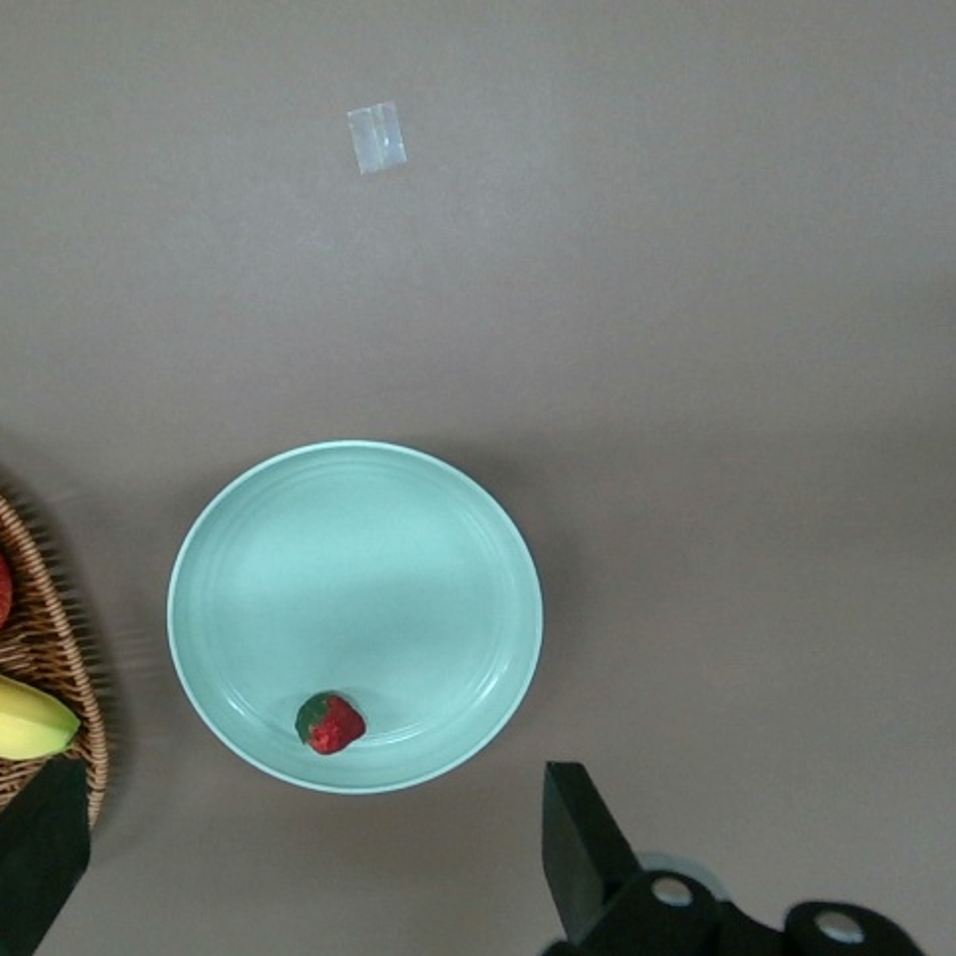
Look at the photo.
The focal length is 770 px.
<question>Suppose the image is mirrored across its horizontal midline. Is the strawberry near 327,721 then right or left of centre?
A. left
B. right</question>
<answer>A</answer>
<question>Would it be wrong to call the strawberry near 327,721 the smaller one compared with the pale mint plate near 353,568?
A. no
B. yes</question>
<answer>A</answer>
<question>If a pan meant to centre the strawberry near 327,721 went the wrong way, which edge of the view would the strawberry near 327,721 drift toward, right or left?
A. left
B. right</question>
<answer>A</answer>
